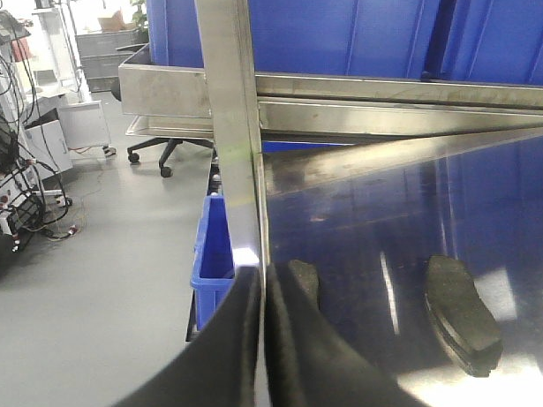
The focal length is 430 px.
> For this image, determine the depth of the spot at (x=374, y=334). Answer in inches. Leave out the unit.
11.9
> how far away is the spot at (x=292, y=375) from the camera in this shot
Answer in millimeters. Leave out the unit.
71
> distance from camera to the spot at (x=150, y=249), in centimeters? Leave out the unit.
189.5
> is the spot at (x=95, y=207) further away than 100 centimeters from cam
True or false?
true
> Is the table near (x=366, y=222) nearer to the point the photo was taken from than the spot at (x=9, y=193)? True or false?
true
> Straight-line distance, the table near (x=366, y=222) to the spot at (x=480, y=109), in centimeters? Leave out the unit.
32.3
